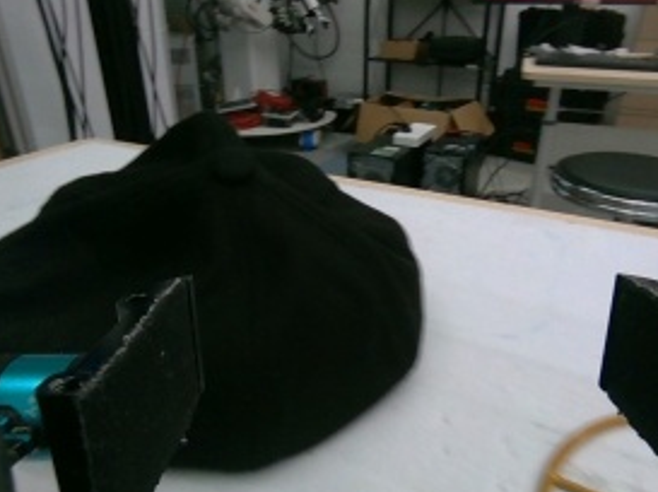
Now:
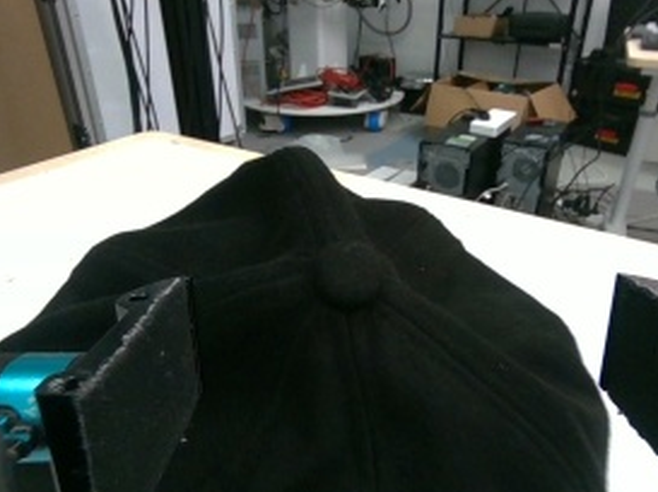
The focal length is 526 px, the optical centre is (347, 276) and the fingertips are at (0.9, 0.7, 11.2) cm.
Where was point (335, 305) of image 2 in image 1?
[222, 182]
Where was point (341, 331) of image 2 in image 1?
[227, 198]
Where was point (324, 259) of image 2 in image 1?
[217, 157]
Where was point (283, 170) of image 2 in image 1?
[198, 124]
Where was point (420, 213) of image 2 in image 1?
[304, 161]
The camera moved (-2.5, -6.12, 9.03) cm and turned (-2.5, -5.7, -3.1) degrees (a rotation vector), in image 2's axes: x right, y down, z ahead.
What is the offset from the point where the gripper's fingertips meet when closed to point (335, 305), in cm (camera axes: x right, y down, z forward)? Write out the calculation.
Same point in image 1: (222, 182)
Lens distortion: small
Without the rotation = (222, 182) rotated by (2.5, 5.7, 3.1) degrees = (281, 155)
Parallax in y = 155 - 305 = -150 px
Pixels from centre = 155 - 276 = -121 px
Depth = (focal length · move down - pixels from centre · move ahead) / parallax = (526 · (-6.12) - (-121) · 9.03) / (-150) = (-3219.12 - (-1092.63)) / (-150) = -2126.49 / (-150) = 14.2 cm
Right of the camera = (x - centre x) · depth / focal length = (335 - 347) · 14.2 / 526 = -0.3 cm
Down from the camera = (y - centre y) · depth / focal length = (305 - 276) · 14.2 / 526 = 0.8 cm
From the fingertips = (right, down, depth) - fingertips = (-0.3, 0.8, 14.2) - (0.9, 0.7, 11.2) = (-1.2, 0.1, 3.0) cm
Between the fingers? no
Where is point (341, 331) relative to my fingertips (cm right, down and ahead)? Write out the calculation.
Same point in image 1: (227, 198)
Lens distortion: small
Without the rotation = (227, 198) rotated by (2.5, 5.7, 3.1) degrees = (285, 171)
Parallax in y = 171 - 331 = -160 px
Pixels from centre = 171 - 276 = -105 px
Depth = (focal length · move down - pixels from centre · move ahead) / parallax = (526 · (-6.12) - (-105) · 9.03) / (-160) = (-3219.12 - (-948.15)) / (-160) = -2270.97 / (-160) = 14.2 cm
Right of the camera = (x - centre x) · depth / focal length = (341 - 347) · 14.2 / 526 = -0.2 cm
Down from the camera = (y - centre y) · depth / focal length = (331 - 276) · 14.2 / 526 = 1.5 cm
From the fingertips = (right, down, depth) - fingertips = (-0.2, 1.5, 14.2) - (0.9, 0.7, 11.2) = (-1.1, 0.8, 3.0) cm
Between the fingers? no
